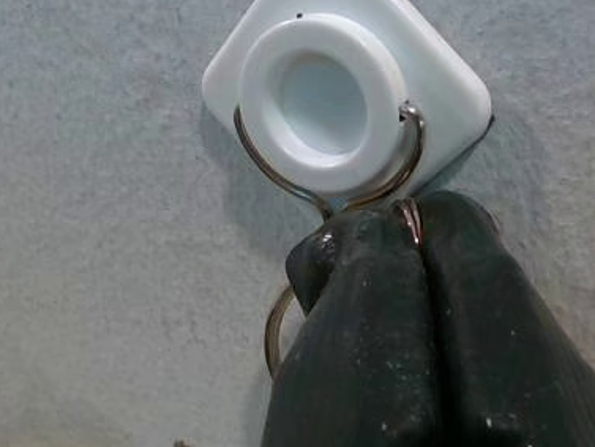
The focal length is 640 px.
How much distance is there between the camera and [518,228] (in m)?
0.100

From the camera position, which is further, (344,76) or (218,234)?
(218,234)

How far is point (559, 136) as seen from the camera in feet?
0.297

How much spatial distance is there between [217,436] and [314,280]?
0.269 ft

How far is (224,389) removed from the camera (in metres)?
0.159

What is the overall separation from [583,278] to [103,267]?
11.3 cm

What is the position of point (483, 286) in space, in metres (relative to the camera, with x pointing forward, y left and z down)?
(0.078, -0.023, 0.008)

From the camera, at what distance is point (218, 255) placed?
0.459ft

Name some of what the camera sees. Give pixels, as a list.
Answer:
- key ring (273, 323)

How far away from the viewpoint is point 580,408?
0.197 feet

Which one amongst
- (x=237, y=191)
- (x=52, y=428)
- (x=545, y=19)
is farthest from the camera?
(x=52, y=428)

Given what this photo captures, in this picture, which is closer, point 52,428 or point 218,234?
point 218,234

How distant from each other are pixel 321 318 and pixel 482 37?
0.157ft

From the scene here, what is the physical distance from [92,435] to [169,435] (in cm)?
3.4

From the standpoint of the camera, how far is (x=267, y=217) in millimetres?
127

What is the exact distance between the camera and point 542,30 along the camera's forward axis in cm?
8.6

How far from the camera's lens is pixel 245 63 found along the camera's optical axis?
0.345 ft

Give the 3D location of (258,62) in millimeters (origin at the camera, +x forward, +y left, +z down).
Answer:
(104, 6, -26)
